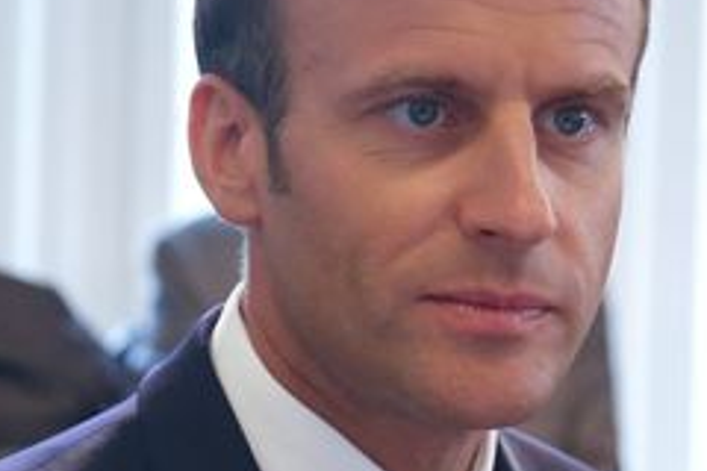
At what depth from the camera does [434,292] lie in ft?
5.10

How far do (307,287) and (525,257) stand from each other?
0.16 metres

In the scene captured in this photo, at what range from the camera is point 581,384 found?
120 inches

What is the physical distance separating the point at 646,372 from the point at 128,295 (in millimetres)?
990

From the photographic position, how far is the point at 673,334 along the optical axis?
4.08m

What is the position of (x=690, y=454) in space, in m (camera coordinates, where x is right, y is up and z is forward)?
(0.65, -0.42, 4.13)

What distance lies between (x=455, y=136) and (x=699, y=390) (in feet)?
8.70

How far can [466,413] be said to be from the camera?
1522 millimetres

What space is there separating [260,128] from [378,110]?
0.10 metres

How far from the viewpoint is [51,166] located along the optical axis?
13.2 feet

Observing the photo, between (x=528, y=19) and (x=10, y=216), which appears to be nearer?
(x=528, y=19)

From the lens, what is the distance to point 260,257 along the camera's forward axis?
1.63m

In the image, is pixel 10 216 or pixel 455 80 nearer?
pixel 455 80

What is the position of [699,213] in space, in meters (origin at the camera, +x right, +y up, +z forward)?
(0.66, 0.04, 4.09)

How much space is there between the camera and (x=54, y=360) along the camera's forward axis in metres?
2.26

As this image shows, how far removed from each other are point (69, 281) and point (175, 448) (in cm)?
253

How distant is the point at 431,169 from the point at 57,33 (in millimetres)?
2537

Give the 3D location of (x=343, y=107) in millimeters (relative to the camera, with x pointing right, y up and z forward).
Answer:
(-8, 94, 1592)

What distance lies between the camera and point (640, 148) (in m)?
4.06

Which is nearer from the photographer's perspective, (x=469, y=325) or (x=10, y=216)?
(x=469, y=325)

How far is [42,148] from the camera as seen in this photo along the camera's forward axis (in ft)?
13.2
